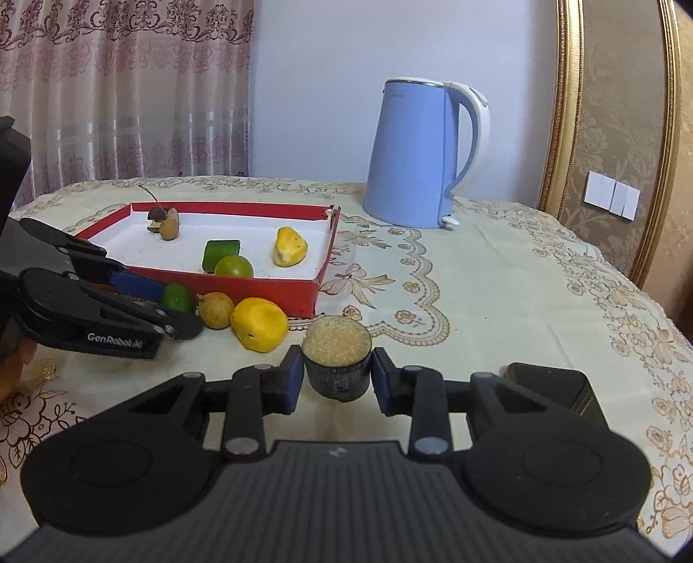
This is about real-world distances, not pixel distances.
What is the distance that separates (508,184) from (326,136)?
0.723m

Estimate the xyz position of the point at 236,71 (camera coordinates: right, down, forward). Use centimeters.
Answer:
(-45.9, -92.3, 119.9)

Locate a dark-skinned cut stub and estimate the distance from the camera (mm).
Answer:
(336, 357), 129 mm

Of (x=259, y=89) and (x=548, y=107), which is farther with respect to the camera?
(x=259, y=89)

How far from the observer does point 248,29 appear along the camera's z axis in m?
1.110

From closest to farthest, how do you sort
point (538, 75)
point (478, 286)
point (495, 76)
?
point (478, 286), point (538, 75), point (495, 76)

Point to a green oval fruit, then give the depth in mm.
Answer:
[178, 298], 229 mm

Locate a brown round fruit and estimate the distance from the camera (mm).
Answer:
(215, 309), 230 mm

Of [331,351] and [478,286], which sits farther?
[478,286]

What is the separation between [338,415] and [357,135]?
1.161m

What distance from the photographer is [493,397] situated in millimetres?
72

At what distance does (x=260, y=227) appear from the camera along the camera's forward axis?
417 mm

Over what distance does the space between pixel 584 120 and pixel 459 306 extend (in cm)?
76.1

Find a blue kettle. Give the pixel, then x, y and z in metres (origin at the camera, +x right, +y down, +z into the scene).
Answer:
[424, 151], at (0.126, -0.181, 0.437)

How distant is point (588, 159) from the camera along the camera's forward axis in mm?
629

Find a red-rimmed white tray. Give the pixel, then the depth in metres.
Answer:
(303, 298), 0.250 metres

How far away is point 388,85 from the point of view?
17.13 inches

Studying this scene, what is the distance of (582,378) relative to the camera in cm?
19.0

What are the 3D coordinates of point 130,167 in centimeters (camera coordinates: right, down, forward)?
(-77.7, -40.4, 98.0)

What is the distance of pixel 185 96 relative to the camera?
3.469 ft

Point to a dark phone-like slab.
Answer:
(551,393)

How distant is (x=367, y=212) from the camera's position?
1.728ft

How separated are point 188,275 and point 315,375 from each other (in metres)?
0.162
